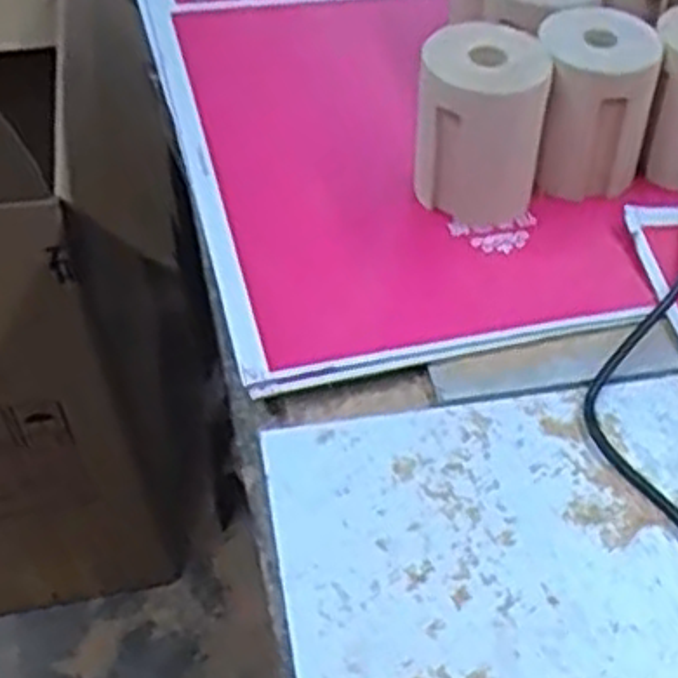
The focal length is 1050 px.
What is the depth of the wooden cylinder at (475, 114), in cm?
67.5
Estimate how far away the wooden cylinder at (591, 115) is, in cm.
69.7
